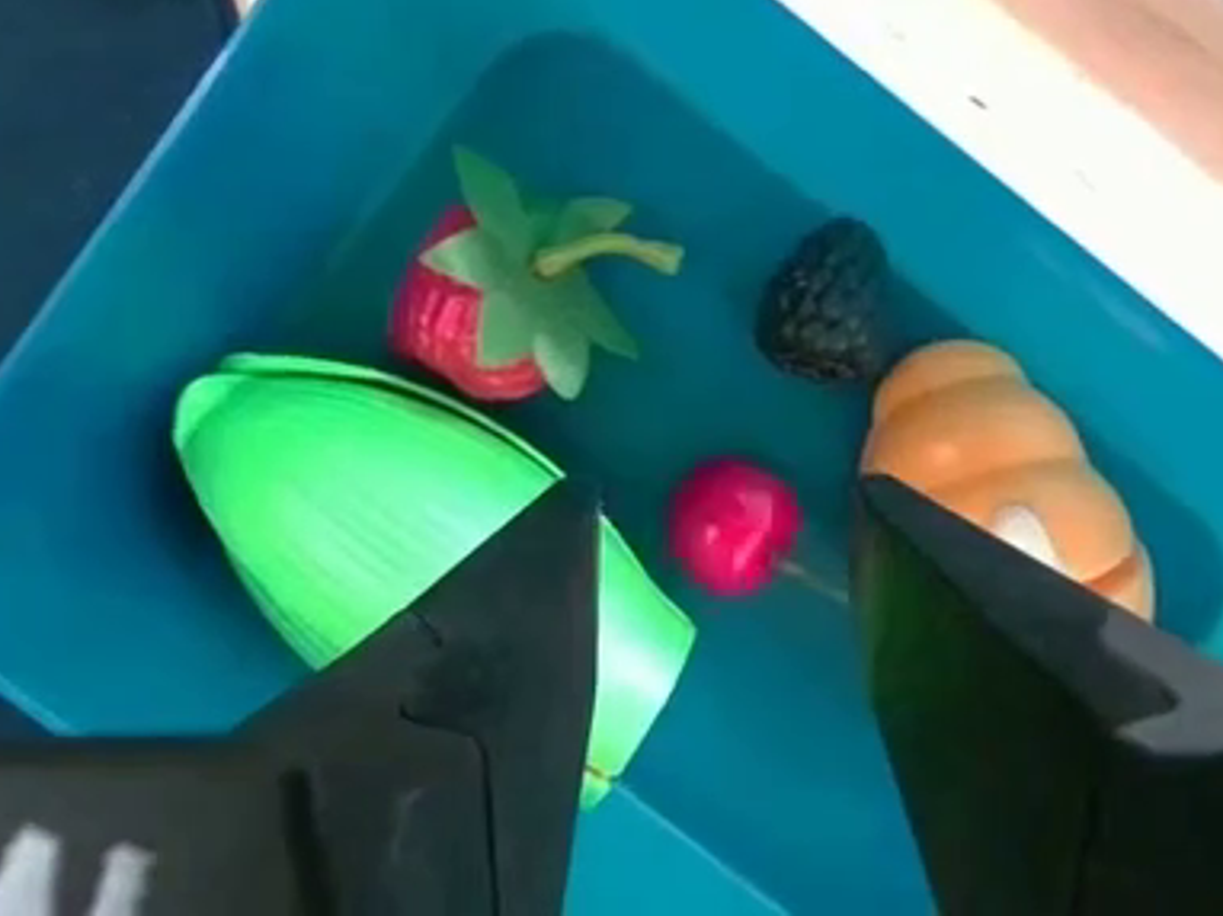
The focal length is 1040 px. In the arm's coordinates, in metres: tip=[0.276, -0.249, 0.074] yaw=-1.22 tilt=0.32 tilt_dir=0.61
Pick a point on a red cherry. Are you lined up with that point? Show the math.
Red cherry: at (721, 526)
Where the gripper would land: (729, 421)
Offset right in the picture ≈ -0.001 m
Offset up in the picture ≈ -0.018 m
Picture right, in the arm's axes = (cos(yaw), sin(yaw)) = (cos(-1.22), sin(-1.22)) = (0.344, -0.939)
Picture up, in the arm's axes = (-sin(yaw), cos(yaw)) = (0.939, 0.344)
Move = offset right * picture right + offset up * picture up = -0.001 * (0.344, -0.939) + (-0.018) * (0.939, 0.344) = (-0.017, -0.005) m
New position = tip + move = (0.276, -0.249) + (-0.017, -0.005) = (0.259, -0.254) m
Distance to move = sqrt((-0.017)^2 + (-0.005)^2) = 0.018 m
Lined up (within 0.02 m)? 0.018 < 0.02, so yes
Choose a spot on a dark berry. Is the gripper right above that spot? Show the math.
Dark berry: at (821, 299)
Where the gripper would land: (729, 421)
Offset right in the picture ≈ 0.014 m
Offset up in the picture ≈ 0.023 m
Picture right, in the arm's axes = (cos(yaw), sin(yaw)) = (cos(-1.22), sin(-1.22)) = (0.344, -0.939)
Picture up, in the arm's axes = (-sin(yaw), cos(yaw)) = (0.939, 0.344)
Move = offset right * picture right + offset up * picture up = 0.014 * (0.344, -0.939) + 0.023 * (0.939, 0.344) = (0.026, -0.005) m
New position = tip + move = (0.276, -0.249) + (0.026, -0.005) = (0.302, -0.254) m
Distance to move = sqrt(0.026^2 + (-0.005)^2) = 0.026 m
Lined up (within 0.02 m)? 0.026 >= 0.02, so no
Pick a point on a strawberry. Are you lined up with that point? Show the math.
Strawberry: at (475, 312)
Where the gripper would land: (729, 421)
Offset right in the picture ≈ -0.039 m
Offset up in the picture ≈ 0.021 m
Picture right, in the arm's axes = (cos(yaw), sin(yaw)) = (cos(-1.22), sin(-1.22)) = (0.344, -0.939)
Picture up, in the arm's axes = (-sin(yaw), cos(yaw)) = (0.939, 0.344)
Move = offset right * picture right + offset up * picture up = -0.039 * (0.344, -0.939) + 0.021 * (0.939, 0.344) = (0.006, 0.044) m
New position = tip + move = (0.276, -0.249) + (0.006, 0.044) = (0.282, -0.205) m
Distance to move = sqrt(0.006^2 + 0.044^2) = 0.044 m
Lined up (within 0.02 m)? 0.044 >= 0.02, so no
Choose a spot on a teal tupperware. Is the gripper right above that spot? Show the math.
Teal tupperware: at (75, 517)
Where the gripper would land: (729, 421)
Offset right in the picture ≈ -0.097 m
Offset up in the picture ≈ -0.010 m
Picture right, in the arm's axes = (cos(yaw), sin(yaw)) = (cos(-1.22), sin(-1.22)) = (0.344, -0.939)
Picture up, in the arm's axes = (-sin(yaw), cos(yaw)) = (0.939, 0.344)
Move = offset right * picture right + offset up * picture up = -0.097 * (0.344, -0.939) + (-0.010) * (0.939, 0.344) = (-0.043, 0.088) m
New position = tip + move = (0.276, -0.249) + (-0.043, 0.088) = (0.233, -0.161) m
Distance to move = sqrt((-0.043)^2 + 0.088^2) = 0.098 m
Lined up (within 0.02 m)? 0.098 >= 0.02, so no
